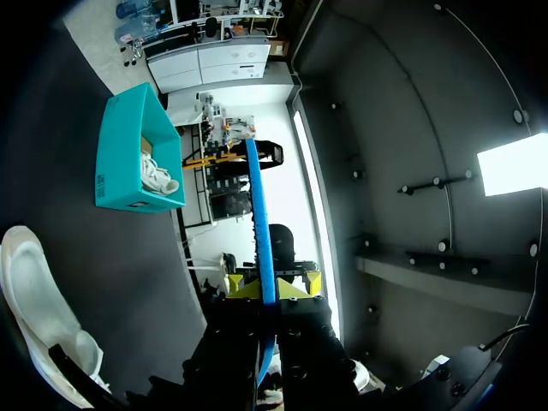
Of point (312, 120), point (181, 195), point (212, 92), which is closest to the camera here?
point (181, 195)

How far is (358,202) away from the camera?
3162 millimetres

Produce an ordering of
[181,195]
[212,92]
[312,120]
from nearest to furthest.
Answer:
1. [181,195]
2. [212,92]
3. [312,120]

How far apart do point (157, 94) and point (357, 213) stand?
428.0cm

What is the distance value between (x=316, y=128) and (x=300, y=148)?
0.509m

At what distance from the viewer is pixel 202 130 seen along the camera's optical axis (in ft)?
8.780

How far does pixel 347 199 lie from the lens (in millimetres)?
3145

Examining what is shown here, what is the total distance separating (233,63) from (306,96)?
1684mm

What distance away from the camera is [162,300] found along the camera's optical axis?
1.579 ft

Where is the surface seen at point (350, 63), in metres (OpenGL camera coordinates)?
(1.365, 2.553, -2.160)

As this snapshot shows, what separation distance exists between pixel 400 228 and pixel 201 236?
3226 mm

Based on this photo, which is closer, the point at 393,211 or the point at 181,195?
the point at 181,195

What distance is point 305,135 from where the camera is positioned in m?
3.066

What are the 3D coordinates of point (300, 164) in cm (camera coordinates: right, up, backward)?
(56.1, 88.9, -345.7)

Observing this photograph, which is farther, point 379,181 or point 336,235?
point 336,235

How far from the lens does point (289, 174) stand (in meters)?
3.381

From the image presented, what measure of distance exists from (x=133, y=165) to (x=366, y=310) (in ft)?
14.070

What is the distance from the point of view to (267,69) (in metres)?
2.740

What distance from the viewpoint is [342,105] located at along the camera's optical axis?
2850 millimetres

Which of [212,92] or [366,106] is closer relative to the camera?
[366,106]

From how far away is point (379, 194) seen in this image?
8.371 feet

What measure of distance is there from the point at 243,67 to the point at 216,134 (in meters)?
1.352

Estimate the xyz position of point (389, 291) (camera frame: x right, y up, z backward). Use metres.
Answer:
(2.066, -1.443, -2.479)
